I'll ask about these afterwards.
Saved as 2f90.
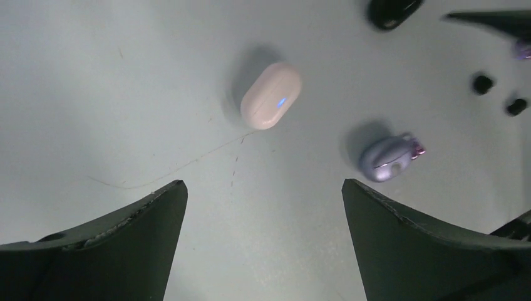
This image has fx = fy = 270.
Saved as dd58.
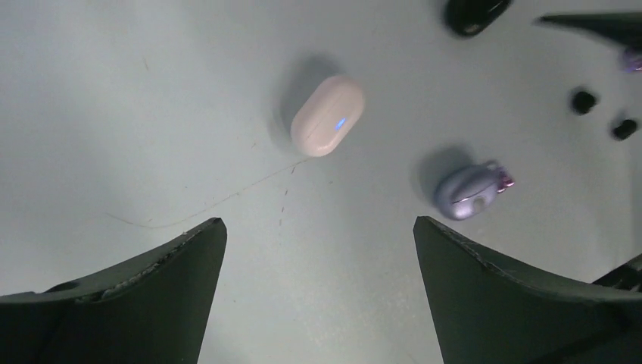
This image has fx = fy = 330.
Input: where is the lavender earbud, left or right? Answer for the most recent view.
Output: right
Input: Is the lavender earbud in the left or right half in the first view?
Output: right
